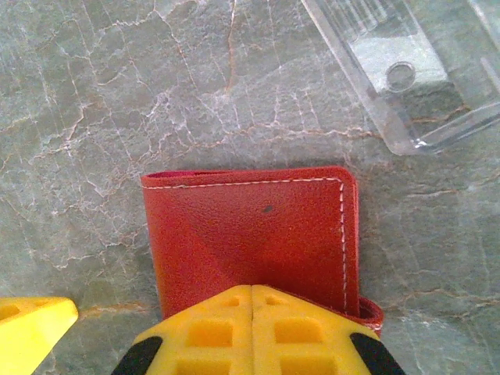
The separation between the fingertips and the card holder at [250, 235] measures 2.0 cm.
